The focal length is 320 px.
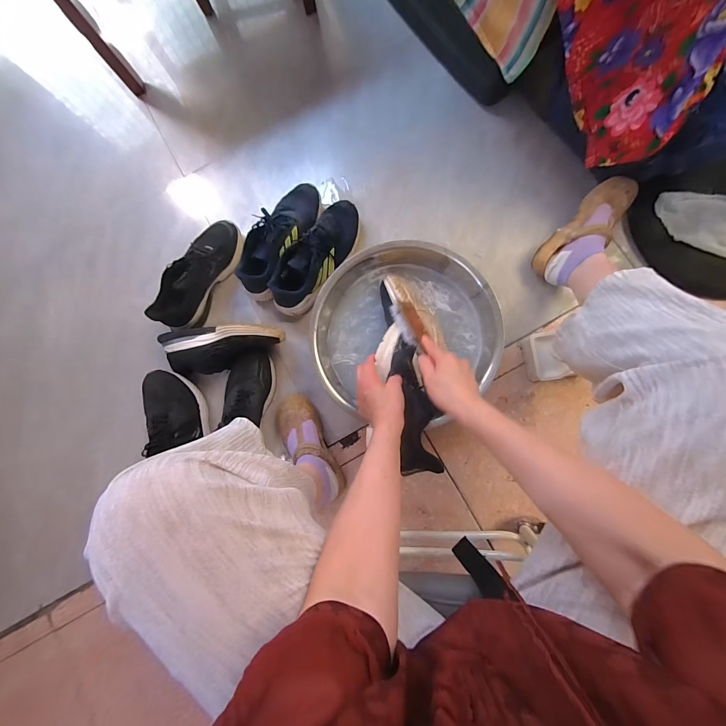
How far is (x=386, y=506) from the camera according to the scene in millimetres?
369

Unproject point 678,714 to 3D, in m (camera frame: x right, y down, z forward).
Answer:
(0.148, 0.165, 0.151)

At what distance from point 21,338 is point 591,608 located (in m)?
1.33

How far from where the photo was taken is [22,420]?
34.31 inches

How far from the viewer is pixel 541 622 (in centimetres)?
23.9

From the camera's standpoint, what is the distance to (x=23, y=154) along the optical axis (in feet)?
3.05

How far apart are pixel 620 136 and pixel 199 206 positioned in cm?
93.8

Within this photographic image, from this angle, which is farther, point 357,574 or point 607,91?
point 607,91

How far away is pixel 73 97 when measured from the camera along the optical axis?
127.7 cm

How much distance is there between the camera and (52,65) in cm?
119.5

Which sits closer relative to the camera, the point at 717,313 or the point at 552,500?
the point at 552,500

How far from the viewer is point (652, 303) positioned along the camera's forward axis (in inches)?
17.49

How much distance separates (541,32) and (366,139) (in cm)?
41.7

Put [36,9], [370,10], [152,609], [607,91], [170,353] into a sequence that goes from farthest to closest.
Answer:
[36,9] > [370,10] > [170,353] > [607,91] > [152,609]

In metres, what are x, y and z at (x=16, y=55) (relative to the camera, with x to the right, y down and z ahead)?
(-1.222, -1.085, 1.140)

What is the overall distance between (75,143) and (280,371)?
919 millimetres

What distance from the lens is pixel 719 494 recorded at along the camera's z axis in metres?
0.29

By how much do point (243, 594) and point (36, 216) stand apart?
1186 mm

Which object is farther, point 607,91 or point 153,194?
point 153,194

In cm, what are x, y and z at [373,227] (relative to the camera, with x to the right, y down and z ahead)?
(2.5, -33.3, 79.2)

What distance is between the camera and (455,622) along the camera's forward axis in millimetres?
319

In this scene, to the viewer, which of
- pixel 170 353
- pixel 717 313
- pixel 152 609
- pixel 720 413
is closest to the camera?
pixel 152 609

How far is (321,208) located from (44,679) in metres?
1.32
